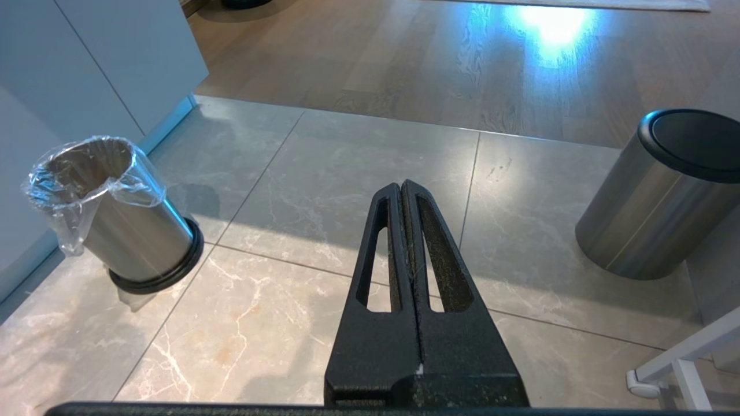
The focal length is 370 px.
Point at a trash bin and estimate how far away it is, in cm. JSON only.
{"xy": [115, 214], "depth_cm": 69.7}
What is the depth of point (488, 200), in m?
0.969
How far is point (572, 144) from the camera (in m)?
1.085
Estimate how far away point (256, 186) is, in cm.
105.7
